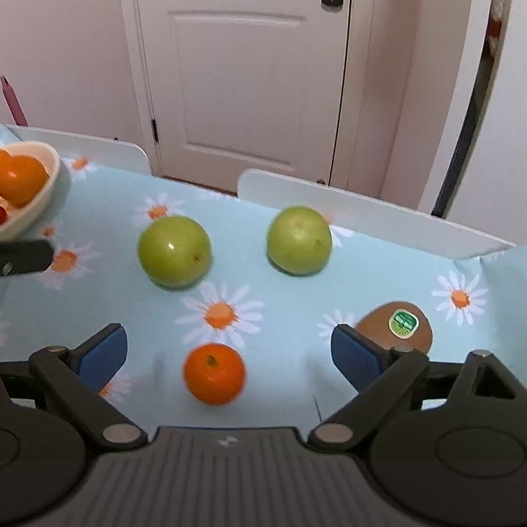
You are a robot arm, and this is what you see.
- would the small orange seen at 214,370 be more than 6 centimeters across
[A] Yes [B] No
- [B]
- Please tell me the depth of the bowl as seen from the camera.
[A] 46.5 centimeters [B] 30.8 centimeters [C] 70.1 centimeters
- [B]
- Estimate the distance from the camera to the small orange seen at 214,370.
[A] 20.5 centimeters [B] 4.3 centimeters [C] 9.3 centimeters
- [A]
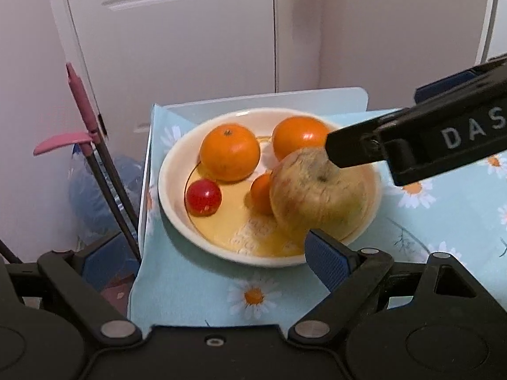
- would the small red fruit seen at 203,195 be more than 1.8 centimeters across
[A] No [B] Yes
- [B]
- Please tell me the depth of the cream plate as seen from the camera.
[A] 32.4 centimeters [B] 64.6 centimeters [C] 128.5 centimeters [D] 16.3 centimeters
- [A]
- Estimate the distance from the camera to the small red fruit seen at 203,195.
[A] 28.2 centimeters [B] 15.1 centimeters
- [A]
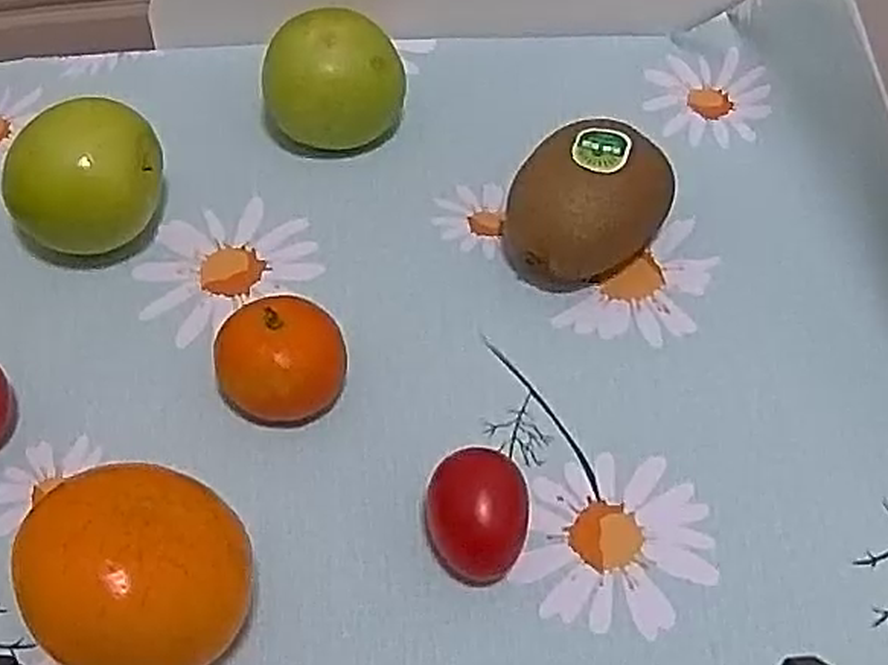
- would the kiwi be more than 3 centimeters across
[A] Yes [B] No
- [A]
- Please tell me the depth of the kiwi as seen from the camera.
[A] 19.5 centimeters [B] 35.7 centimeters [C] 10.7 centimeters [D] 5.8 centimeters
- [B]
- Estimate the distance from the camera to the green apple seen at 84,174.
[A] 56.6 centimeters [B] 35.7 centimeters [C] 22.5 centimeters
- [B]
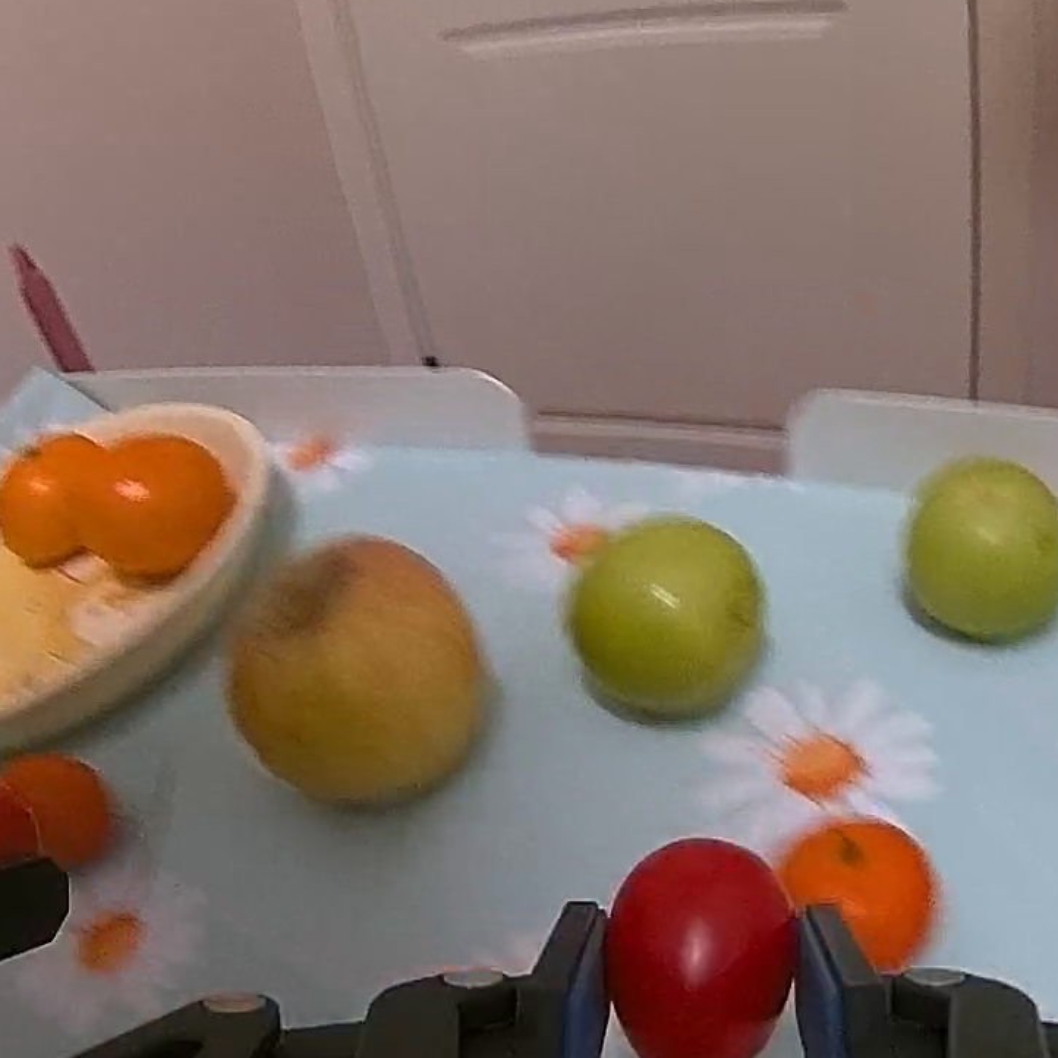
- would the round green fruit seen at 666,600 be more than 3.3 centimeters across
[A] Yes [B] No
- [A]
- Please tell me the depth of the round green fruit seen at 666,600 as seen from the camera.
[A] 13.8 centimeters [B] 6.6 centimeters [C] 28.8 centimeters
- [C]
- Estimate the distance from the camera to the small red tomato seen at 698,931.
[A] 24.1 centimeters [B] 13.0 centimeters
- [B]
